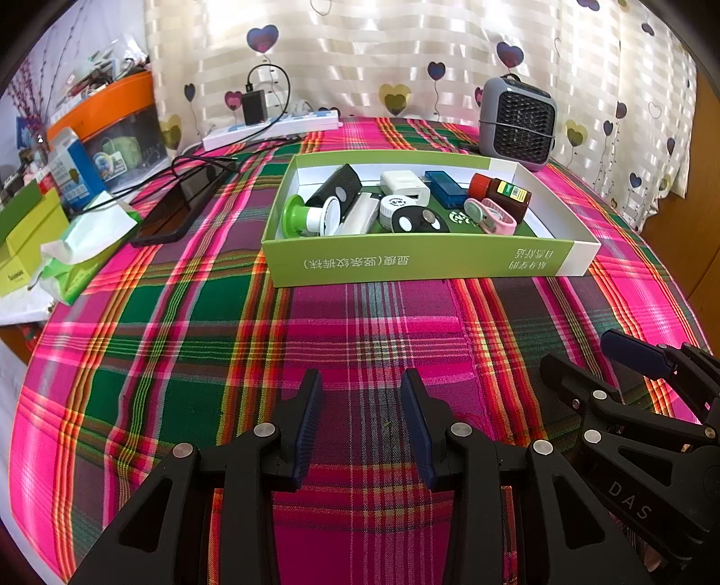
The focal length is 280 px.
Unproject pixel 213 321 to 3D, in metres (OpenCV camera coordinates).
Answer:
(-0.087, 0.010, 0.150)

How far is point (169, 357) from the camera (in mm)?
133

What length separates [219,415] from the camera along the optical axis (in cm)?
11.4

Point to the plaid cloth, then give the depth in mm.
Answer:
(360, 324), 149 mm

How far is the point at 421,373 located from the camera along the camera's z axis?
130mm

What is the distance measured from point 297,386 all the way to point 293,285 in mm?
64

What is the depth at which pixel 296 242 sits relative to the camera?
5.40 inches

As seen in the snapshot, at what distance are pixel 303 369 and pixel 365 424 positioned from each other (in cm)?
4.1

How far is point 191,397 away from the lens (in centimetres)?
11.9

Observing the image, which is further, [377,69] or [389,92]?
[389,92]

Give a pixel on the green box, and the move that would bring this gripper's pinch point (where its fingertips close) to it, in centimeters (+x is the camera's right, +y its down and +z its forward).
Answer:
(423, 260), offset (3.6, -6.0, 2.2)

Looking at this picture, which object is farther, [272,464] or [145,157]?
[145,157]

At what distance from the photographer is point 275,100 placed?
0.437m

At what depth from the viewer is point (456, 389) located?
12.3 cm

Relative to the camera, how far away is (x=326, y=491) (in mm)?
94

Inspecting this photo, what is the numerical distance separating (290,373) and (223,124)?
60.0cm

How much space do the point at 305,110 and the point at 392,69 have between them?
0.644 feet

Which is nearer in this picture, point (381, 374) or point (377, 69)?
point (381, 374)

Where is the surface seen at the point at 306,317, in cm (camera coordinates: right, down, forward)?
(-2.9, 0.6, 15.2)
